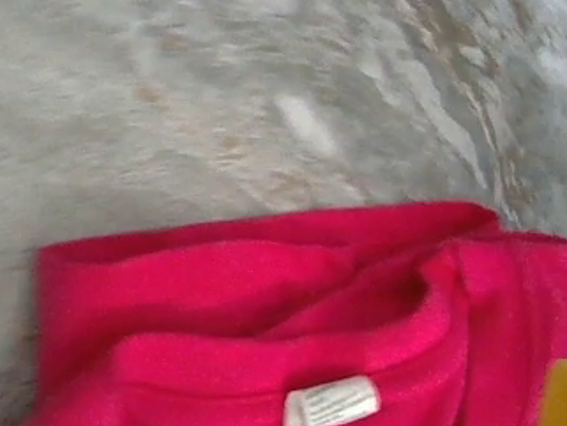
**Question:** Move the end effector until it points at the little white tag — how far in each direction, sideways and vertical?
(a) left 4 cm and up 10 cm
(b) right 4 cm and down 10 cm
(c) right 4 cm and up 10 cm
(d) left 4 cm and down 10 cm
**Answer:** (b) right 4 cm and down 10 cm

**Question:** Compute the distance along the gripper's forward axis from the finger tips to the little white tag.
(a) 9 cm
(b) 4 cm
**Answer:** (a) 9 cm

